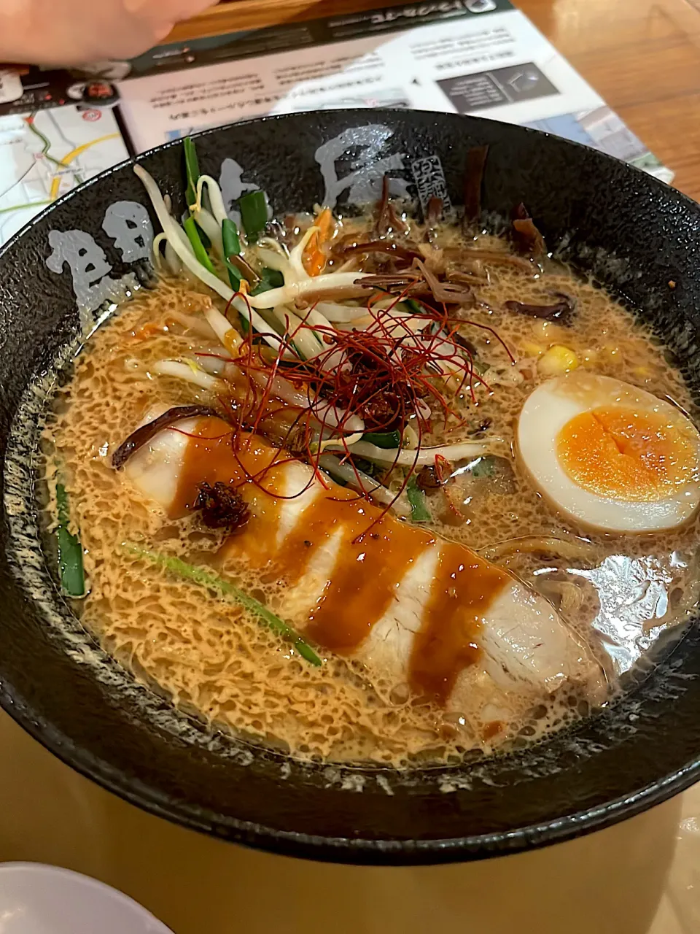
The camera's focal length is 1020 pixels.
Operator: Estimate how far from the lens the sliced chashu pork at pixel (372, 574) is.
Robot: I'd estimate 275 millimeters.
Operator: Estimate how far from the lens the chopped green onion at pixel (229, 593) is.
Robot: I'd estimate 284 millimeters.
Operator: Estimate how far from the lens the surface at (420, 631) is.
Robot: I'd estimate 269 millimeters.
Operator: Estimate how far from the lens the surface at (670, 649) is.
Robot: I'd estimate 275 millimeters.
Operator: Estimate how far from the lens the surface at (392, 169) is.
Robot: I'd estimate 376 millimeters.
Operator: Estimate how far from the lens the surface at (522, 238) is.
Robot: I'd estimate 368 millimeters.
